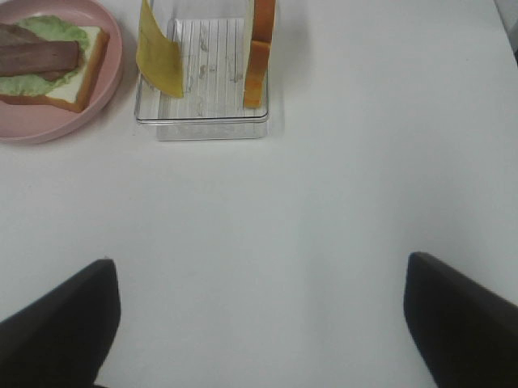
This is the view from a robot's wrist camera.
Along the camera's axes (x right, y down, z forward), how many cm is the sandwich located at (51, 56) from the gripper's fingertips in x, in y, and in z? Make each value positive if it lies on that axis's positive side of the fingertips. (-22.9, -16.7, 33.1)
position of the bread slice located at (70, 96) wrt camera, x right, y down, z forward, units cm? (-20.3, -9.0, 44.0)
